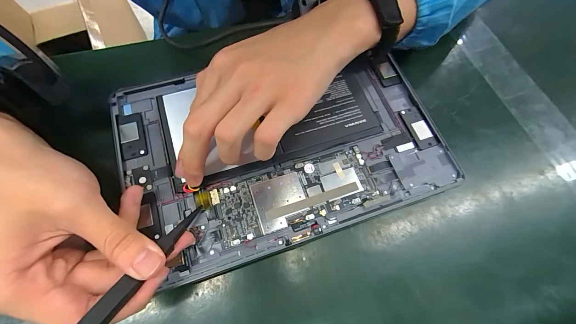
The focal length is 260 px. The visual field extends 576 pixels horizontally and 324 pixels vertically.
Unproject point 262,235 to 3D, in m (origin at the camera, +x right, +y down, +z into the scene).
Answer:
(-0.019, 0.053, 0.192)

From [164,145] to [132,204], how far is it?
0.057 meters

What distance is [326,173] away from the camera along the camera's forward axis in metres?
0.210

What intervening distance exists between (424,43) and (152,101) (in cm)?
25.9

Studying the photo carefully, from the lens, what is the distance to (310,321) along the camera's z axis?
0.195m

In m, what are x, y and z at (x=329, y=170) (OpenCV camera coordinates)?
(0.033, 0.006, 0.211)

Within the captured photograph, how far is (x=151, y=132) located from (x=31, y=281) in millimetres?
122

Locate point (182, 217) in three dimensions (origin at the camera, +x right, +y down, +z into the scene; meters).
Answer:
(-0.078, 0.041, 0.195)

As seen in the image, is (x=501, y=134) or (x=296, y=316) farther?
(x=501, y=134)

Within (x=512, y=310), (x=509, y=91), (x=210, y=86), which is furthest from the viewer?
(x=509, y=91)

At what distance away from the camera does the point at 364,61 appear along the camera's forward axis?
255 mm

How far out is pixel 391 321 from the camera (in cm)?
19.6

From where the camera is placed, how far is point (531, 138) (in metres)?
0.265

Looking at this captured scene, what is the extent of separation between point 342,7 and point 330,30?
0.027 metres

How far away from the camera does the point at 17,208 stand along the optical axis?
0.134m

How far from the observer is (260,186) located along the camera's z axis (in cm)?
20.5

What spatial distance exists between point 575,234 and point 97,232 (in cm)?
36.2

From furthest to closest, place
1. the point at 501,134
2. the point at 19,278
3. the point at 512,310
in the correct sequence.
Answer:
the point at 501,134, the point at 512,310, the point at 19,278

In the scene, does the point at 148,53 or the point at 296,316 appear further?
the point at 148,53

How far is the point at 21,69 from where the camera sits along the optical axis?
16.5 centimetres

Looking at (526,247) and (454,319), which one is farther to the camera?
(526,247)

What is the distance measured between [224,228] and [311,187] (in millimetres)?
72

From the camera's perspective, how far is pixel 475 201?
23.5 centimetres
